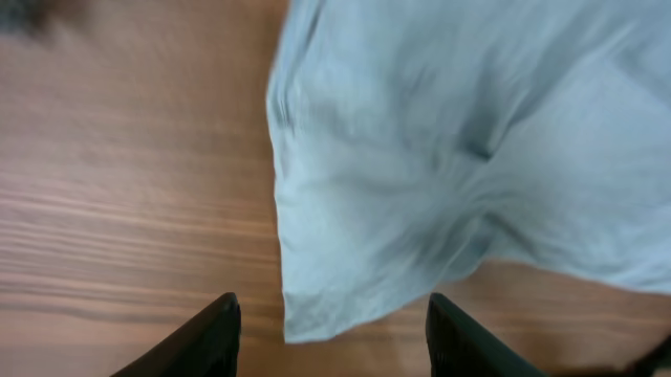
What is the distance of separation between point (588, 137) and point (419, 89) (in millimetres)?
156

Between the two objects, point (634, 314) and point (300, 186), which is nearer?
point (300, 186)

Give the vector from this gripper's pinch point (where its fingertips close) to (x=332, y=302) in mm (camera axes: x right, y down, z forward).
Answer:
(-2, 66, 206)

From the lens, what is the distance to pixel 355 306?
1.019ft

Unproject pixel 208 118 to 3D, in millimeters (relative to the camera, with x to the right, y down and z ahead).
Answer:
(-77, -43, 204)

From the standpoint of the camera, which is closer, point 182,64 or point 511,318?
point 182,64

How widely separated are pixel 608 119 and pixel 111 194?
364mm

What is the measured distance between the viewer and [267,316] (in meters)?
0.30

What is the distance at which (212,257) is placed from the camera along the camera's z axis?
25.4cm

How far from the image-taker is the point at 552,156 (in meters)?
0.27

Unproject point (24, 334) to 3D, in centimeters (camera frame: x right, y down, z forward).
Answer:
(-23.6, 11.0, 25.6)

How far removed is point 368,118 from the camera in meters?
0.22

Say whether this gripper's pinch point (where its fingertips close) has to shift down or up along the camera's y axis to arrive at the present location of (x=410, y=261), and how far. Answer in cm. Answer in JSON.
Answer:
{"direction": "down", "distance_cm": 2.9}

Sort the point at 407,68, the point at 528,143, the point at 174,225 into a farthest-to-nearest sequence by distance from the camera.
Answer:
the point at 528,143 > the point at 174,225 > the point at 407,68

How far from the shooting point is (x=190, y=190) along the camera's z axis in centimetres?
22.4

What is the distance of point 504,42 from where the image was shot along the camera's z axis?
217mm

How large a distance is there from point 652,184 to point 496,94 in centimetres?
20.6

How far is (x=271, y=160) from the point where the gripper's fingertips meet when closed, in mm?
147

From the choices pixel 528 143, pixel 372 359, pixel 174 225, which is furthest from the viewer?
pixel 372 359

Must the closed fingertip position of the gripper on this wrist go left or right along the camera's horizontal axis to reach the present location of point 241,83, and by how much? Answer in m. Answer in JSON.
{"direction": "left", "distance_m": 0.054}

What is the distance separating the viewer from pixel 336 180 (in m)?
0.24

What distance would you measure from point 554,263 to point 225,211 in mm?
318

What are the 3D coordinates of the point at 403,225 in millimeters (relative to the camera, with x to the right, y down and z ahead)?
(54, 29, 275)

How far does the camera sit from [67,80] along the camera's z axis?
0.589 ft

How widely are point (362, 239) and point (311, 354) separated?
146 millimetres

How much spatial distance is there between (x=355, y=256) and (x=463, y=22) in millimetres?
185
